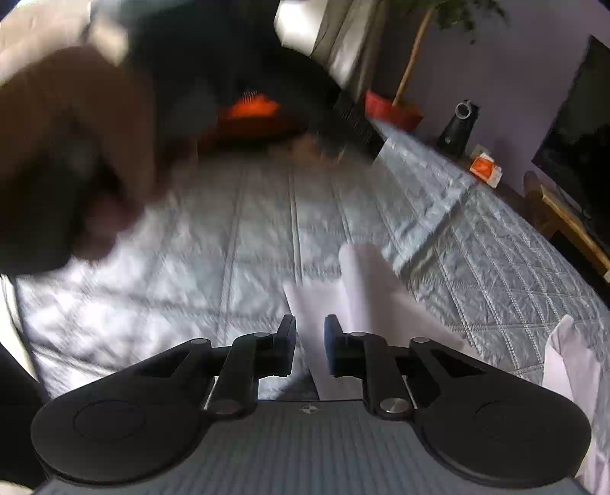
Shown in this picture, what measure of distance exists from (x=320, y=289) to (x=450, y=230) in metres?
0.21

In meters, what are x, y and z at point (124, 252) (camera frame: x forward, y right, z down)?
(0.181, -0.140, -0.005)

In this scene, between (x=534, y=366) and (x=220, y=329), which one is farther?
(x=534, y=366)

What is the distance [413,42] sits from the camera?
99.8 cm

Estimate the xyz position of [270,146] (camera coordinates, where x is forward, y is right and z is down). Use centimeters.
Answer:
(32.2, -4.8, -13.6)

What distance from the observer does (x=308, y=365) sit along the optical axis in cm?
15.2

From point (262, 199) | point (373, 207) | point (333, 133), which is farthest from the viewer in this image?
point (373, 207)

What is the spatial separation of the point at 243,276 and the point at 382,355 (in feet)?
0.44

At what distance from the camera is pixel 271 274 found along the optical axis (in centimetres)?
20.4

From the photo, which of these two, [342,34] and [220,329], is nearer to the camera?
[220,329]

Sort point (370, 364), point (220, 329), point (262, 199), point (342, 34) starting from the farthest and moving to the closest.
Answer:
point (342, 34) > point (262, 199) > point (220, 329) > point (370, 364)

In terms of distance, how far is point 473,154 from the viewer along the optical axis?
1124mm

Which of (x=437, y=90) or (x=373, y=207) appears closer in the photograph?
(x=373, y=207)

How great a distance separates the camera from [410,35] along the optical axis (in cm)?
96.9

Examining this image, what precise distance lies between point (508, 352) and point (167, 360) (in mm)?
269

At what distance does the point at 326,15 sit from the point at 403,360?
129.9 centimetres

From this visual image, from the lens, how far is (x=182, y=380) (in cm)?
6.2

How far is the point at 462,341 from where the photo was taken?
0.644ft

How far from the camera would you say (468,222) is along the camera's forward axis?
35.3 centimetres

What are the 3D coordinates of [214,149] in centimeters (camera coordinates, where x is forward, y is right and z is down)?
(30.6, -11.4, -13.0)

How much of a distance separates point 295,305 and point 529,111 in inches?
54.18

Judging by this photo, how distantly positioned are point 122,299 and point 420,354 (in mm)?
175

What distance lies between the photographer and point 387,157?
422 mm
